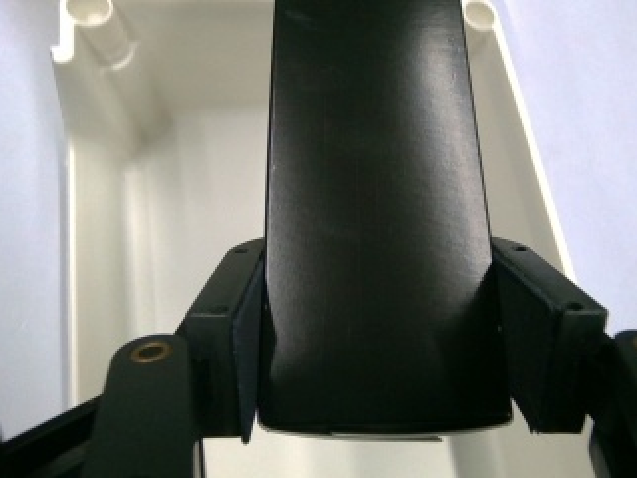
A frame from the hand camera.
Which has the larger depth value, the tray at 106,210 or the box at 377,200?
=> The tray
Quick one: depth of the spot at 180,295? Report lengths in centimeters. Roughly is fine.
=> 23 cm
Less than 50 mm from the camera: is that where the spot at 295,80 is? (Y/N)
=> N
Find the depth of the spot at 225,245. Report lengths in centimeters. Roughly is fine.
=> 24 cm
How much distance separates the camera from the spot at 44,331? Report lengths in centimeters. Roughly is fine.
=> 21 cm
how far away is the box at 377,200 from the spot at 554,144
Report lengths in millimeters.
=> 261 mm
